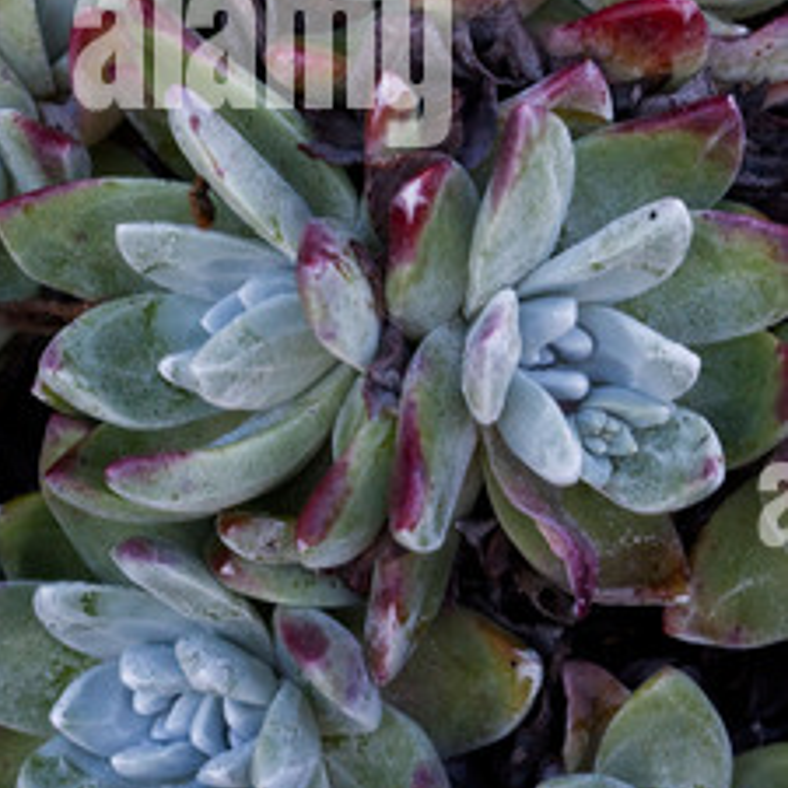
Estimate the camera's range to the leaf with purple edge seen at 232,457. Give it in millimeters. 444 mm.
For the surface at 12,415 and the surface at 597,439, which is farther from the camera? The surface at 12,415.
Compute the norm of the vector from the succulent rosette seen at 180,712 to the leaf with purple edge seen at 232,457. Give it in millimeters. 42 mm.
